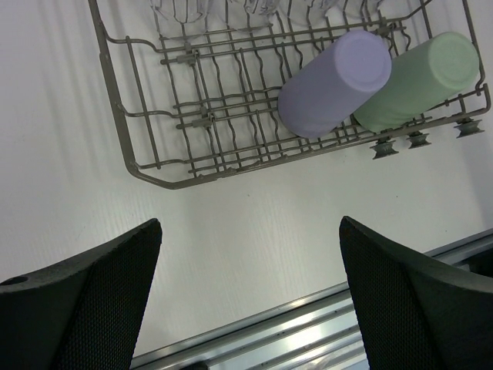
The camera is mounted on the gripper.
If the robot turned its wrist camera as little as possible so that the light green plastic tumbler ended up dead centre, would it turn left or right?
right

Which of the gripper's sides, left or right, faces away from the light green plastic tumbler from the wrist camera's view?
left

